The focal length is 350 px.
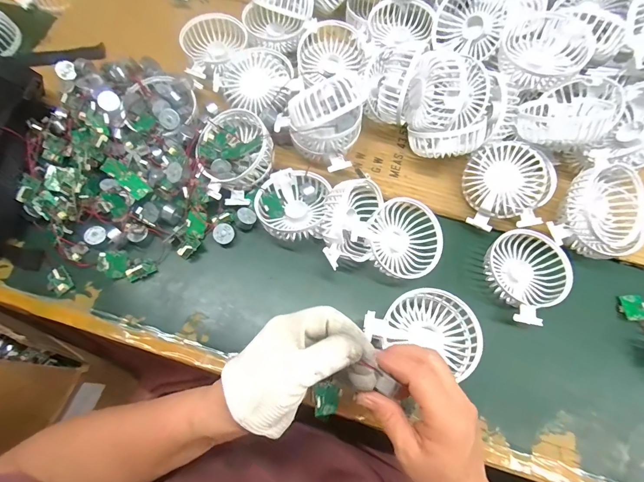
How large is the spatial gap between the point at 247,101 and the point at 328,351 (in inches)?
13.08

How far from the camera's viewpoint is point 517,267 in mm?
404

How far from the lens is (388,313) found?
0.340 m

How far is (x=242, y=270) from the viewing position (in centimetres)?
39.6

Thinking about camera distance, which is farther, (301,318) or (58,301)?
(58,301)

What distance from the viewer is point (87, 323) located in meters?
0.366

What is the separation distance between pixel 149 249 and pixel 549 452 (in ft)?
1.522

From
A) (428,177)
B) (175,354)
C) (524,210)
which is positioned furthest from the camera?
(428,177)

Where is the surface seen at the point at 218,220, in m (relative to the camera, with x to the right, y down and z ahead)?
(-0.121, -0.024, 0.405)

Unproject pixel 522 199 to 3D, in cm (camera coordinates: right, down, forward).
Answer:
(22.7, -4.7, 39.1)

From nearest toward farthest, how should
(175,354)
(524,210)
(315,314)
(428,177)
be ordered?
(315,314), (175,354), (524,210), (428,177)

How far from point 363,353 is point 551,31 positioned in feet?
1.445

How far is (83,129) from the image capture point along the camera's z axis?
40.8 cm

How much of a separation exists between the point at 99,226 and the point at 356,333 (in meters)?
0.322

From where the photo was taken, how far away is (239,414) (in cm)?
22.2

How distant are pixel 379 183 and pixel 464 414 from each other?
0.274 metres

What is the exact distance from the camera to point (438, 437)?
0.223 metres

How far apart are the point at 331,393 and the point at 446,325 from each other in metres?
0.148

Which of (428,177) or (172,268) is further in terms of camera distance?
(428,177)

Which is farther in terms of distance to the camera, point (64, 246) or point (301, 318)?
point (64, 246)

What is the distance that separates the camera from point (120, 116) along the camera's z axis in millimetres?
418

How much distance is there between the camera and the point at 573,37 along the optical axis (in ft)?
1.306

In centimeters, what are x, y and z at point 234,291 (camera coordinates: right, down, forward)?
(-9.9, 5.7, 38.8)
